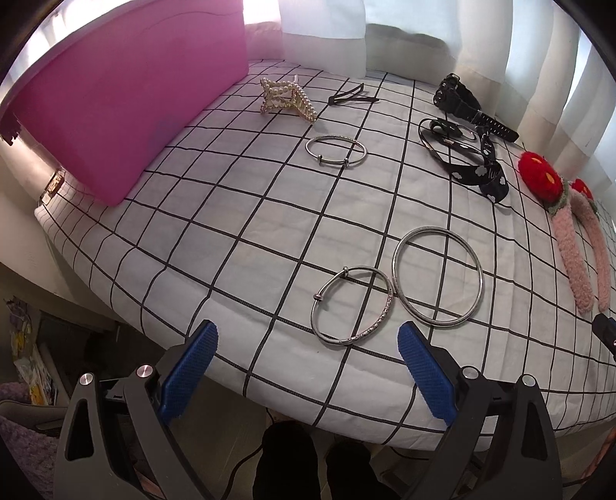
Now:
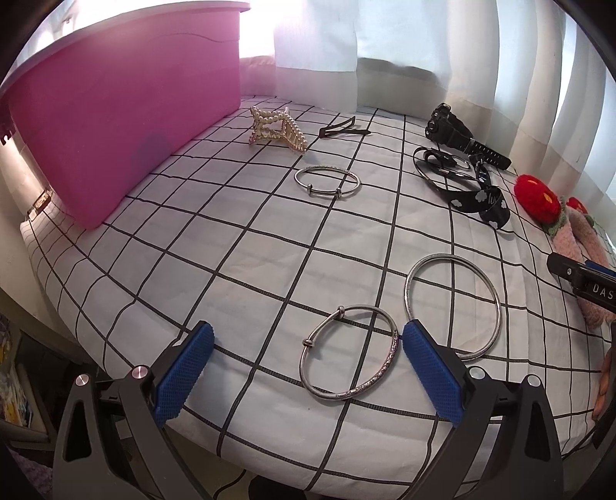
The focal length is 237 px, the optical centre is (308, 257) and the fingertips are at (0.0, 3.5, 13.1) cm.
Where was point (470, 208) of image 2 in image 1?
[470, 181]
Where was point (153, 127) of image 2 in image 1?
[164, 104]
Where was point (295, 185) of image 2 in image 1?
[306, 154]
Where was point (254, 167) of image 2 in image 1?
[267, 136]
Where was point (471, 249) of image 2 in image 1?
[467, 220]
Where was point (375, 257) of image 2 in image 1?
[377, 224]
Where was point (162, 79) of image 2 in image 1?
[168, 58]
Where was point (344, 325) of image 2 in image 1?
[348, 282]
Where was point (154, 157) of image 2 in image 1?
[167, 131]
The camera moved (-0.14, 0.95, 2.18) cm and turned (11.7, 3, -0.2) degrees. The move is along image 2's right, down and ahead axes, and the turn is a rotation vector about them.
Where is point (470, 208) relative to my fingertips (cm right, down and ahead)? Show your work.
Match in image 1: (470, 181)
Lens distortion: too large to triangulate
Estimated depth ≈ 15.9 cm
Right of the camera ≈ 13.4 cm
Down from the camera ≈ -4.1 cm
From the fingertips = (right, down, depth) - fingertips = (13.4, -4.1, 15.9) - (0.0, 3.5, 13.1) = (13.4, -7.6, 2.8) cm
Between the fingers? no
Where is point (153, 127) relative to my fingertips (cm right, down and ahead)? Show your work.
Match in image 1: (164, 104)
Lens distortion: too large to triangulate
Estimated depth ≈ 17.9 cm
Right of the camera ≈ -16.2 cm
Down from the camera ≈ -13.7 cm
From the fingertips = (right, down, depth) - fingertips = (-16.2, -13.7, 17.9) - (0.0, 3.5, 13.1) = (-16.2, -17.2, 4.8) cm
Between the fingers? no
